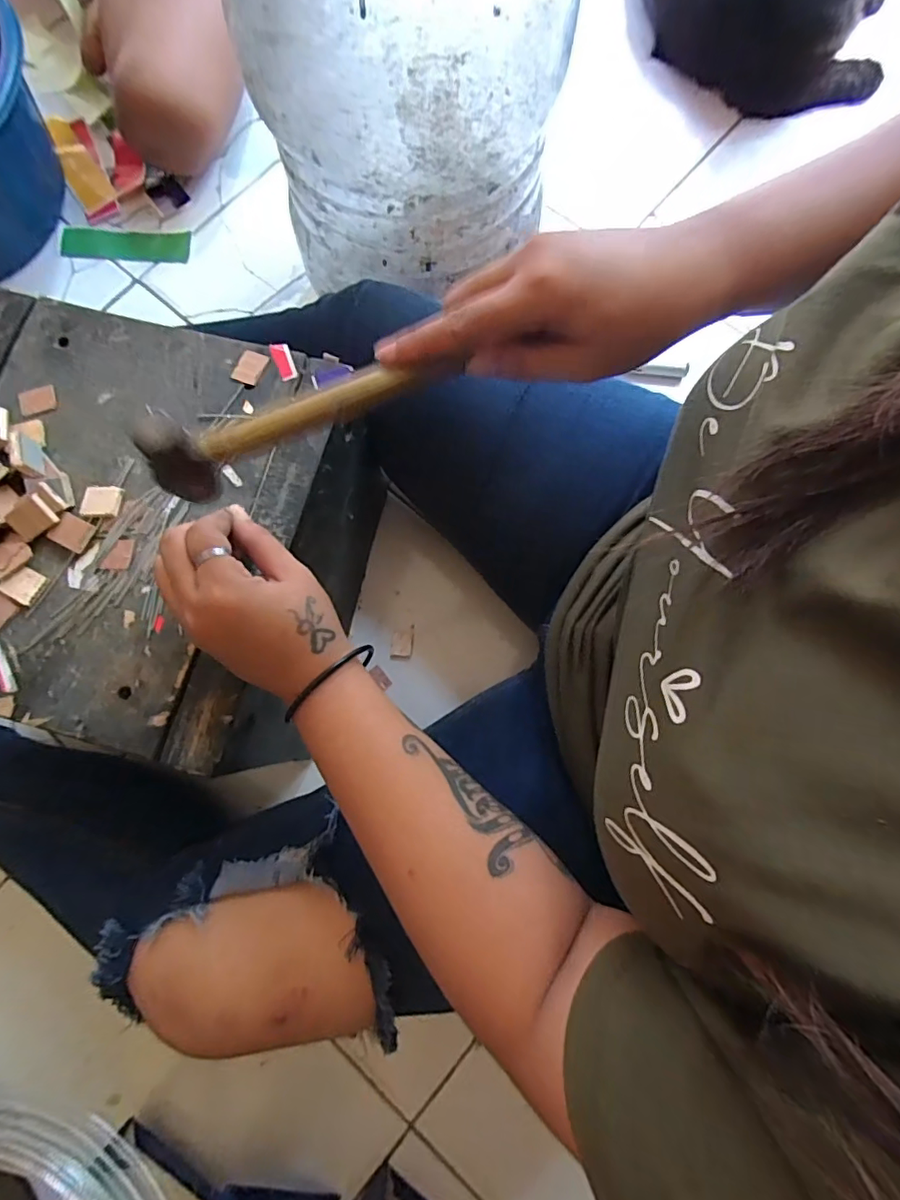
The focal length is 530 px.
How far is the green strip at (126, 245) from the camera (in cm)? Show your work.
Endpoints: (60, 242), (190, 249)
Physical span ≈ 15.7 cm
Span in the image = sqrt((190 - 60)^2 + (249 - 242)^2) = 130 px
Depth = focal length * physical span / span in the image = 530 * 15.7 / 130 = 64.0 cm
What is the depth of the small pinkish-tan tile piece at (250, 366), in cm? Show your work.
Endpoints: (259, 352), (241, 384)
Physical span ≈ 2.5 cm
Span in the image = sqrt((259 - 241)^2 + (384 - 352)^2) = 37 px
Depth = focal length * physical span / span in the image = 530 * 2.5 / 37 = 35.8 cm
